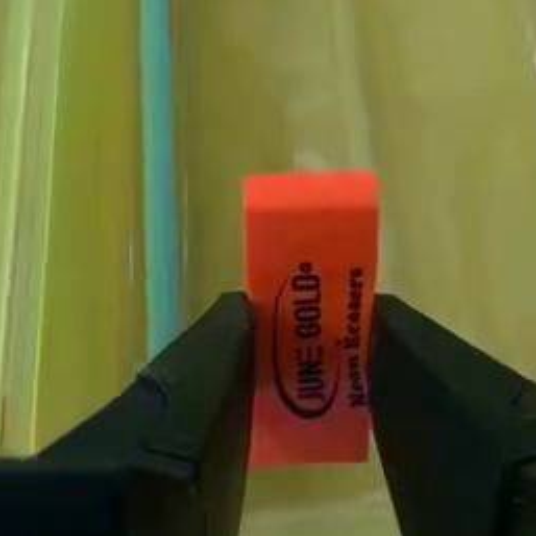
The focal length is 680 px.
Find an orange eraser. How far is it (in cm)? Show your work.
Location: (311, 313)
Edge pixels: (311, 174), (311, 464)
Size in the image = 464 - 174 = 290 px
True size ≈ 4.5 cm
Distance = focal length × true size / size in the image = 680 × 4.5 / 290 = 10.6 cm
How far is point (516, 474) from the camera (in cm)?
5.9
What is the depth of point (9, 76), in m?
0.172
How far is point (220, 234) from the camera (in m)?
0.161
